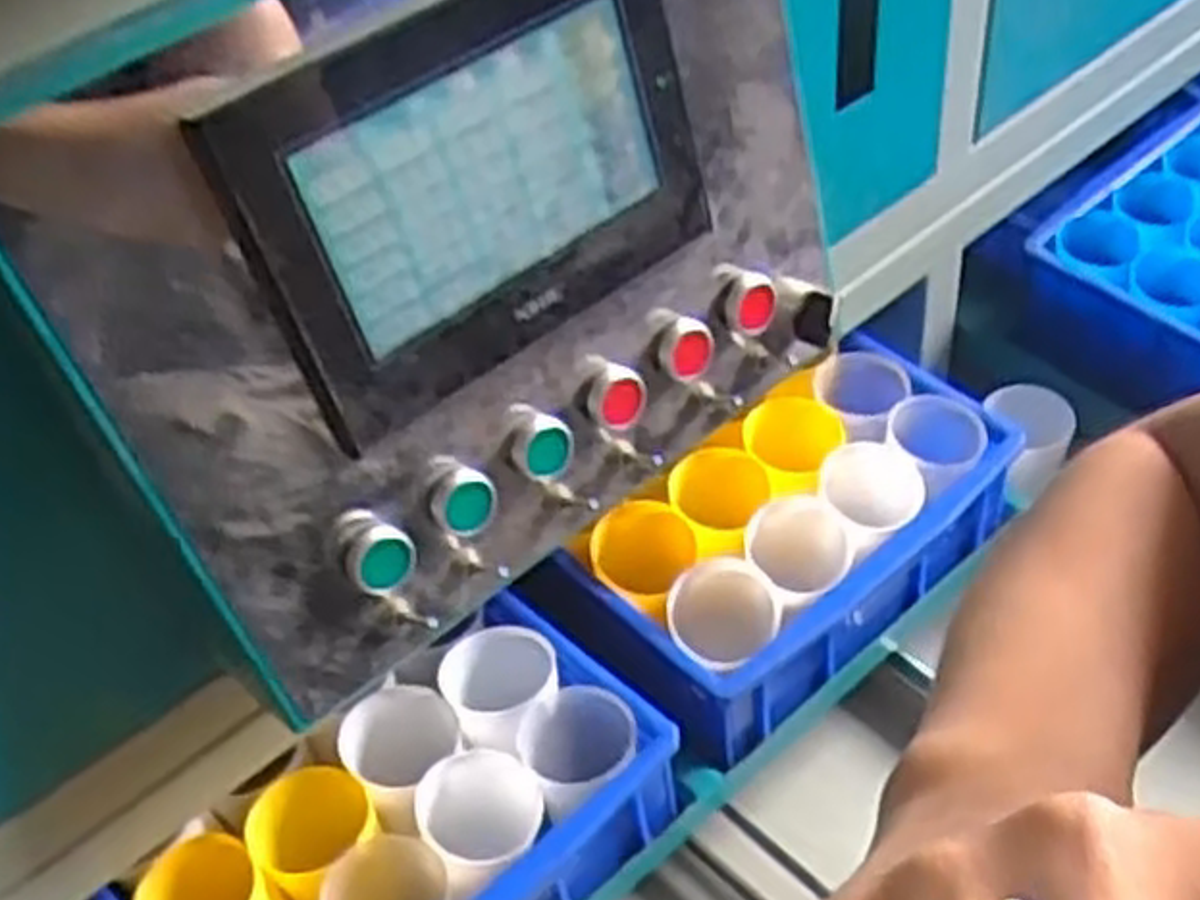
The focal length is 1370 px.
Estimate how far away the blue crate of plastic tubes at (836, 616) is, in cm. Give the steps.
Edge pixels: (621, 677), (950, 384)
Physical size ≈ 27.8 cm
Apparent size = √((950 - 621)² + (677 - 384)²) = 441 px
Depth = focal length × physical size / apparent size = 1370 × 27.8 / 441 = 86.4 cm
